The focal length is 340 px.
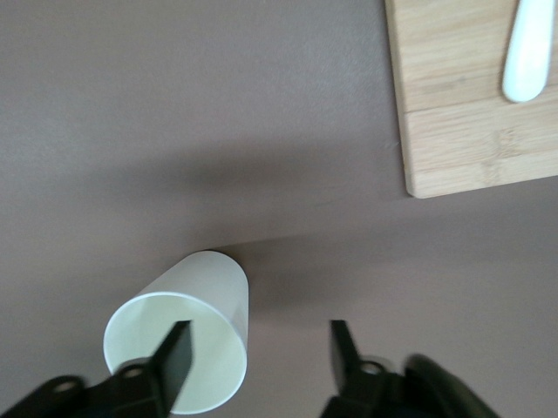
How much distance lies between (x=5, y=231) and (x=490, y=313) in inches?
14.44

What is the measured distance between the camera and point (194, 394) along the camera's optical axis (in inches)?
7.60

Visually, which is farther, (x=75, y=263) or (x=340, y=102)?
(x=75, y=263)

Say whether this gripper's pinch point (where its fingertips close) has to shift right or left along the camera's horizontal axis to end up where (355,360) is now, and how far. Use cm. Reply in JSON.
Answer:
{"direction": "right", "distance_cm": 3.7}

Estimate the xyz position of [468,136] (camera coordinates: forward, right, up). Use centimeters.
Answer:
(20.6, 11.5, 4.6)

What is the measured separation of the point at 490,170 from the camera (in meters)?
0.21

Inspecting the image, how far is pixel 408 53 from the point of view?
0.643 feet

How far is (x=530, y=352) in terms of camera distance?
258mm

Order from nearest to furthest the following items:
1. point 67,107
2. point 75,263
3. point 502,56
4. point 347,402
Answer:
1. point 347,402
2. point 502,56
3. point 67,107
4. point 75,263

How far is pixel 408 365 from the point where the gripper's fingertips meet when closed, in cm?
7.3

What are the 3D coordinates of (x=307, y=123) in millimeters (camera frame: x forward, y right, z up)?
(220, 17, 57)

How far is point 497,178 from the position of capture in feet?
0.69

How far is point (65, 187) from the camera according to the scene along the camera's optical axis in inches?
9.34

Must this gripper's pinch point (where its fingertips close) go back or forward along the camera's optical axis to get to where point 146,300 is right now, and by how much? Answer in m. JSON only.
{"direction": "forward", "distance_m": 0.044}

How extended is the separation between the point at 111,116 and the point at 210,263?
118 mm

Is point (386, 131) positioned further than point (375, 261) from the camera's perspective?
No

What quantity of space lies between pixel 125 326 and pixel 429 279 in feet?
0.67

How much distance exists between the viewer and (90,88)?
219 millimetres

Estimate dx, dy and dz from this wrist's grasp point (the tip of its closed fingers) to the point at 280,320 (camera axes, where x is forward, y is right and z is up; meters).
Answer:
(0.095, 0.010, -0.025)

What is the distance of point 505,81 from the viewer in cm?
19.4

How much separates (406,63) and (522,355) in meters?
0.24

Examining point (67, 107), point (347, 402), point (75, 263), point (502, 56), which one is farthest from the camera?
point (75, 263)

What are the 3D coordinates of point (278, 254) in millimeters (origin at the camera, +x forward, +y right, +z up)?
(245, -2, -32)

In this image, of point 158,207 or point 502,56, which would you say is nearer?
point 502,56

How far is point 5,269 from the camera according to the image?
256 mm

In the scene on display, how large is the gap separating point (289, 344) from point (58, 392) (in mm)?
187

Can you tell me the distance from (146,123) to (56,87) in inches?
2.48
